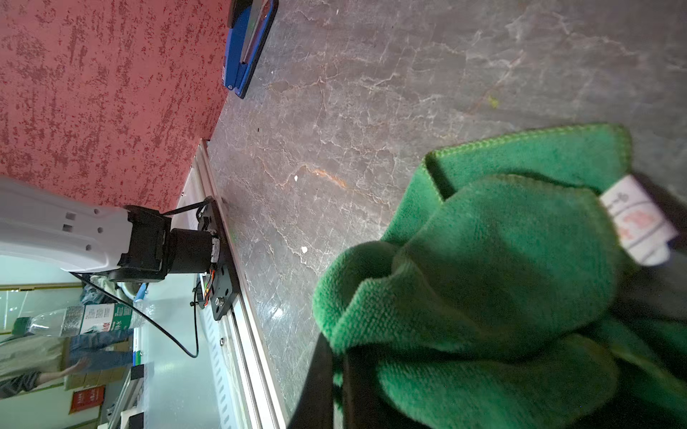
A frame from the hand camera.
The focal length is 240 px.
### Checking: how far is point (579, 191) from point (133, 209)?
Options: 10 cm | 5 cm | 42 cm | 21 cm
42 cm

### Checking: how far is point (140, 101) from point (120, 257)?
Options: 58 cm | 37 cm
37 cm

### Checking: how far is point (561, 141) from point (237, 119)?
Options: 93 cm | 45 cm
45 cm

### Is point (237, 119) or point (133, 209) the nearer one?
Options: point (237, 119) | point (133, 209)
point (133, 209)

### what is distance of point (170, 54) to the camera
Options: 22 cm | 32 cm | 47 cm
47 cm

